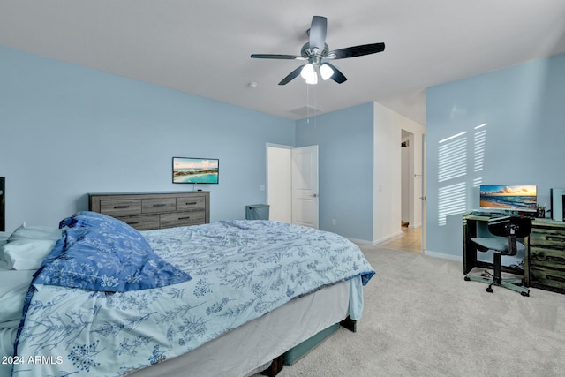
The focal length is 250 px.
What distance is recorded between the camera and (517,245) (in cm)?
326

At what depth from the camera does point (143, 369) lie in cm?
108

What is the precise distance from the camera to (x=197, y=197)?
406cm

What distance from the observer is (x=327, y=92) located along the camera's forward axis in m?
4.29

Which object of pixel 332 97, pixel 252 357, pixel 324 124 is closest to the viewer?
pixel 252 357

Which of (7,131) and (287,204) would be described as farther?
(287,204)

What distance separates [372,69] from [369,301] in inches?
114

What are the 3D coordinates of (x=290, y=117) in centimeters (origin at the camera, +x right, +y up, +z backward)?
(18, 168, -600)

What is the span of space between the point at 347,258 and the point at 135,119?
144 inches

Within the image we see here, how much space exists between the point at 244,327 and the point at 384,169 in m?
4.55

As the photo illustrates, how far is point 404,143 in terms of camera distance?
23.1 ft

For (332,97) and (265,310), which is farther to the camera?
(332,97)

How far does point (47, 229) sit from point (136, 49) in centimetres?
230

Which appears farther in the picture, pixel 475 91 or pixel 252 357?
pixel 475 91

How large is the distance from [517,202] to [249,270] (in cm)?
378

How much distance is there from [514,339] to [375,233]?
9.71ft

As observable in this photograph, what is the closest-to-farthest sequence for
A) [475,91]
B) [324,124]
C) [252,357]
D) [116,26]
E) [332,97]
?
[252,357]
[116,26]
[475,91]
[332,97]
[324,124]

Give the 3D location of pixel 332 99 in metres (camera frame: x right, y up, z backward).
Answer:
(0.92, 1.65, -4.66)

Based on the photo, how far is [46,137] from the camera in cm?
313

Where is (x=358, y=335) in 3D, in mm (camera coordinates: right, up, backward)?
(614, -1178, -2023)

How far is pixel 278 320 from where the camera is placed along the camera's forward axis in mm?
1578

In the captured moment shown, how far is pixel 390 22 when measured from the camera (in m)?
2.45

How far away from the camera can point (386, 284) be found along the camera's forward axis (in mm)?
2998
